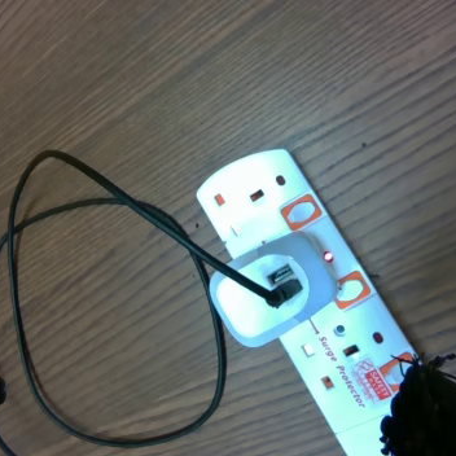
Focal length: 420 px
**Question:** In image terms, is the power strip left of the end effector?
**Answer:** no

**Question:** In gripper-forward terms, how far away is the power strip from the tips, in cm? Roughly is fine.
**Answer:** 18

